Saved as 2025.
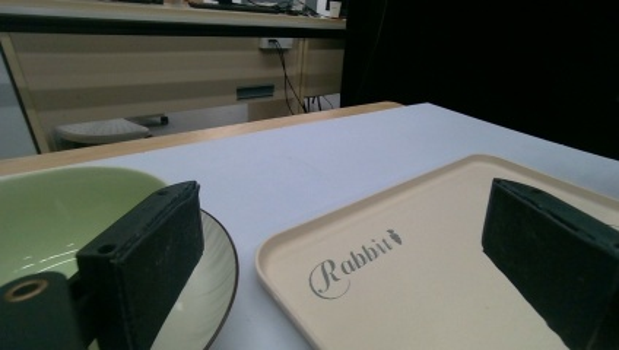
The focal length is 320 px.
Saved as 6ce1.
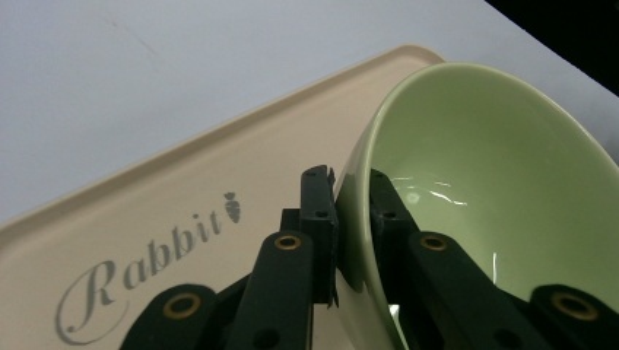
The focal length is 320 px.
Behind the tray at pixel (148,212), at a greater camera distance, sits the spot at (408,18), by 19 cm.
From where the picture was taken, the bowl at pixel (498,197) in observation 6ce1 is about 13 cm away.
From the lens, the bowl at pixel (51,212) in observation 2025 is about 19 cm away.
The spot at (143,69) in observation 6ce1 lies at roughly 22 cm from the camera.
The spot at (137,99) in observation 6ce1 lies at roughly 21 cm from the camera.
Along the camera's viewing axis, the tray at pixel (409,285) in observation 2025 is 22 cm out.
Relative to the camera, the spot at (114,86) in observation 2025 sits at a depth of 118 cm.
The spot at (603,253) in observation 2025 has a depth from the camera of 6 cm.
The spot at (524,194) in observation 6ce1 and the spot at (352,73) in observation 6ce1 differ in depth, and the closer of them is the spot at (524,194) in observation 6ce1.
